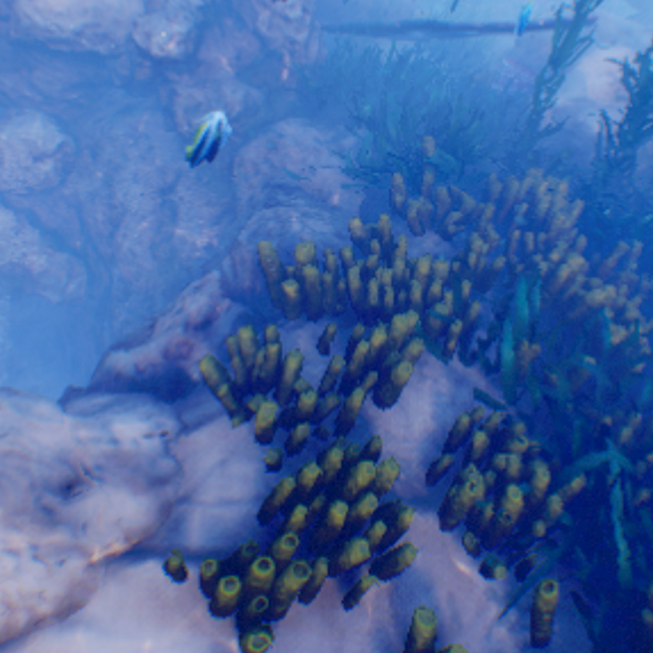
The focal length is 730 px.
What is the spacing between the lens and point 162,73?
1167cm

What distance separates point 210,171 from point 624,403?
751 centimetres

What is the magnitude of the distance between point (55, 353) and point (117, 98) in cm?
572

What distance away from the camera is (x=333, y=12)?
14.8 metres

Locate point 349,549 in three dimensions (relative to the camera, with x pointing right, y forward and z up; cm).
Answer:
(17, 496, -135)

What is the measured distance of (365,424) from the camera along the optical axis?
614 cm

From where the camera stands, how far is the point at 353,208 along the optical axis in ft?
32.5

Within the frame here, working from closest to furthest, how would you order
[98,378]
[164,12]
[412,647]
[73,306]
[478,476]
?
[412,647] → [478,476] → [98,378] → [164,12] → [73,306]

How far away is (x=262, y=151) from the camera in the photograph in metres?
10.8

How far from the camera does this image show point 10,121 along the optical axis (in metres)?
12.6

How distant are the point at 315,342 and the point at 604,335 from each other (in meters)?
2.92

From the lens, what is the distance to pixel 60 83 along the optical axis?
12970 millimetres

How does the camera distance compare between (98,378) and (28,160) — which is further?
(28,160)

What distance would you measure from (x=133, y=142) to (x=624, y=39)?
36.5 ft

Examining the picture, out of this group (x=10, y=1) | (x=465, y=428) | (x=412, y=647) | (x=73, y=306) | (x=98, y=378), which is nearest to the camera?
(x=412, y=647)

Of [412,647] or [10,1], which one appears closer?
[412,647]

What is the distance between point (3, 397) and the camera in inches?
217

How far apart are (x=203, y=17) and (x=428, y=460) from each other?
8.59 metres

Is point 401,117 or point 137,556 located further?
point 401,117

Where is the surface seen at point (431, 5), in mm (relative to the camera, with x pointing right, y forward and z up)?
(3058, 19775, 9381)

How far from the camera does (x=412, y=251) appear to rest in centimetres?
820

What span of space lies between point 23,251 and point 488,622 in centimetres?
1062

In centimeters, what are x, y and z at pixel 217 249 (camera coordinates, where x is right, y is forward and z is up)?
(-148, 1018, 114)
